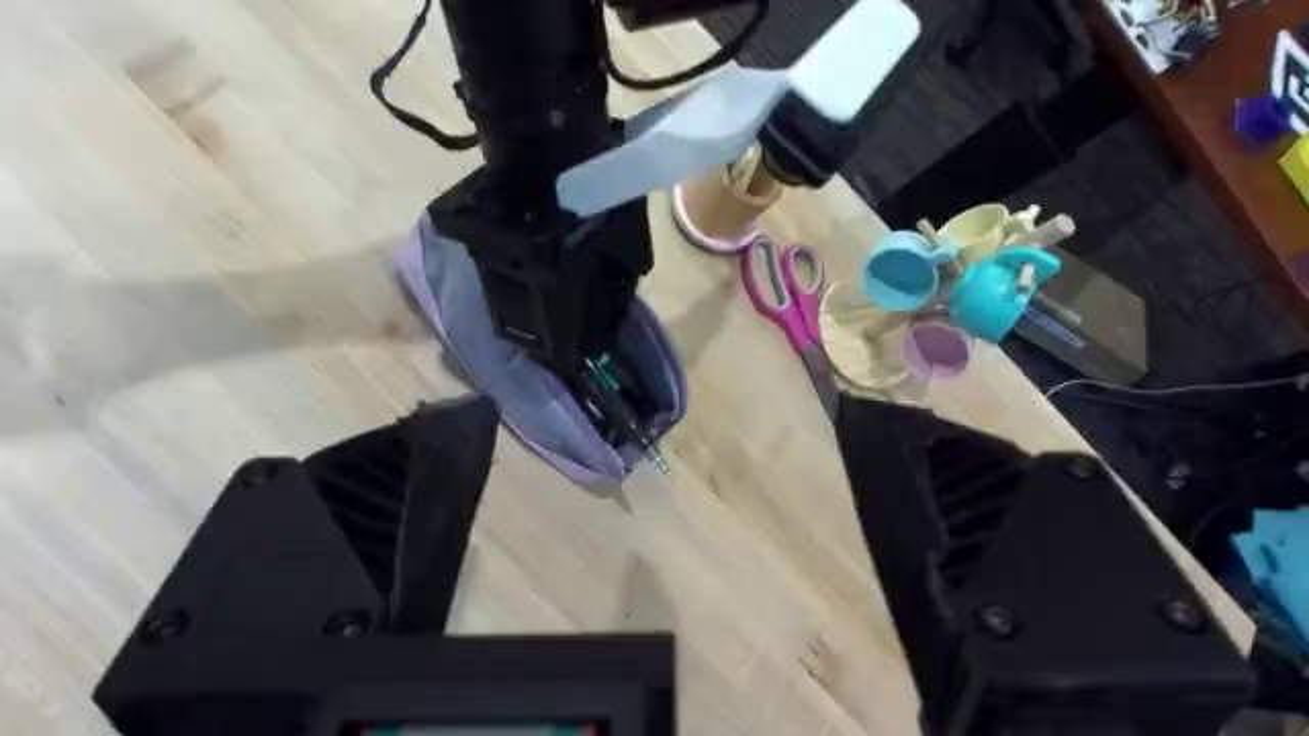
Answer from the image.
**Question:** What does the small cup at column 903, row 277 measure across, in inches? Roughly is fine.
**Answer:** 2 in

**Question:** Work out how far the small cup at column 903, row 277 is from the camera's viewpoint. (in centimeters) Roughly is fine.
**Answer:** 56 cm

